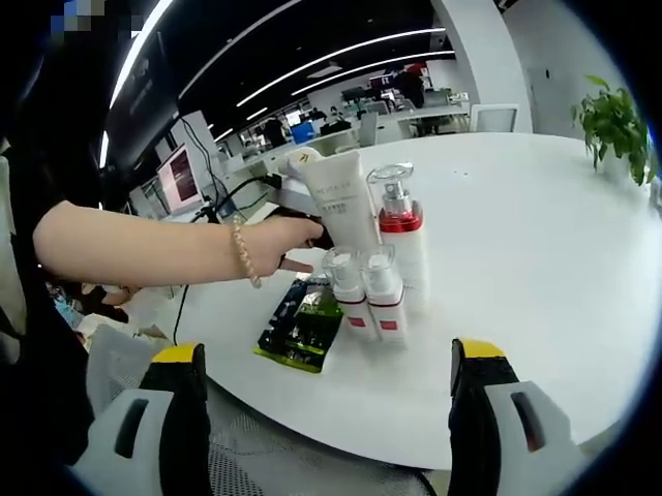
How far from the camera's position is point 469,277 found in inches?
9.61

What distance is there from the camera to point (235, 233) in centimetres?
19.3

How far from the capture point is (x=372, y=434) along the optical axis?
144 mm

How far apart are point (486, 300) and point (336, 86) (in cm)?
648.9

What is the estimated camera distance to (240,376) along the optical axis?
0.803 ft

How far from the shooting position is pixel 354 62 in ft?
14.235

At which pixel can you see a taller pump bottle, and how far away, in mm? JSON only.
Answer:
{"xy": [401, 233], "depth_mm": 175}

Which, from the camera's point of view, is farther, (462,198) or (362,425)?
(462,198)

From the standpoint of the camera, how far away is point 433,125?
2727 millimetres

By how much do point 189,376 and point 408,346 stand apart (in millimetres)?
210

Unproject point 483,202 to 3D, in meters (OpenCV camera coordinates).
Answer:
(0.315, -0.095, 0.353)

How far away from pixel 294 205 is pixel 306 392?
0.693ft

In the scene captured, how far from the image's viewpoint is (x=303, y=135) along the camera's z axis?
268.1 centimetres

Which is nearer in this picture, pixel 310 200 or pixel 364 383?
pixel 364 383

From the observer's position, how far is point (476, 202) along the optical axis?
36.3 cm

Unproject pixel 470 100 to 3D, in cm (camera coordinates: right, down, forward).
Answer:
(187.9, -195.4, 192.0)

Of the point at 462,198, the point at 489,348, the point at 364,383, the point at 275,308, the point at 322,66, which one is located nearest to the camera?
the point at 489,348

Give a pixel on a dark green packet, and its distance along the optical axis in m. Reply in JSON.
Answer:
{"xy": [302, 326], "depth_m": 0.283}

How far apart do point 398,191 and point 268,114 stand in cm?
620.1

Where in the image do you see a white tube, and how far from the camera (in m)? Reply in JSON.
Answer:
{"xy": [341, 202], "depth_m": 0.195}
